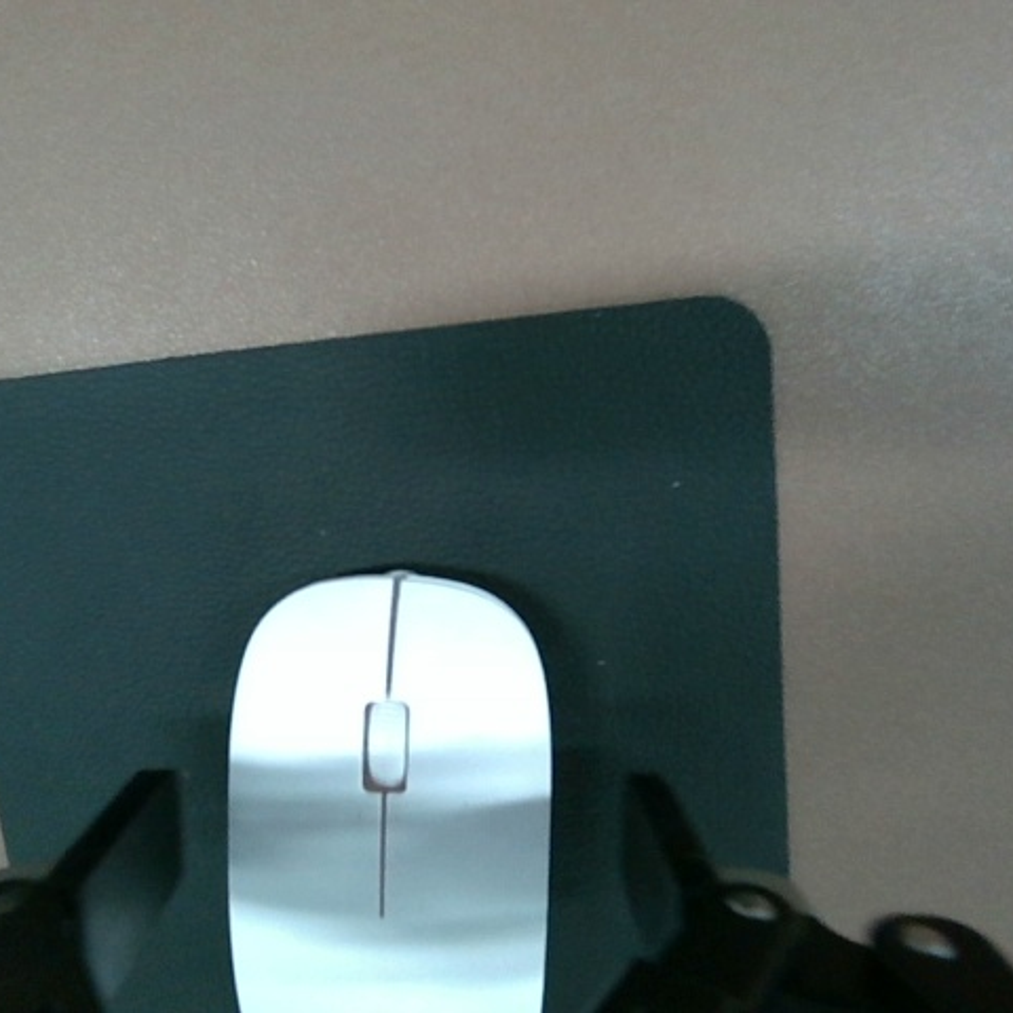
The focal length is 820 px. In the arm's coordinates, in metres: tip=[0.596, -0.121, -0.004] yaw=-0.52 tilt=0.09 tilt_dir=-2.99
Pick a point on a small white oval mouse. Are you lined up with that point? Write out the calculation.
Small white oval mouse: at (389, 794)
Where the gripper would land: (400, 824)
Offset right in the image ~ 0.002 m
Offset up in the image ~ 0.020 m
Image right, in the arm's axes = (cos(yaw), sin(yaw)) = (cos(-0.52), sin(-0.52)) = (0.868, -0.497)
Image up, in the arm's axes = (-sin(yaw), cos(yaw)) = (0.497, 0.868)
Move = offset right * image right + offset up * image up = 0.002 * (0.868, -0.497) + 0.020 * (0.497, 0.868) = (0.012, 0.016) m
Target = tip + move = (0.596, -0.121) + (0.012, 0.016) = (0.608, -0.105) m
Length of the move = sqrt(0.012**2 + 0.016**2) = 0.02000 m
Lined up (within 0.02 m)? 0.02000 >= 0.02, so no
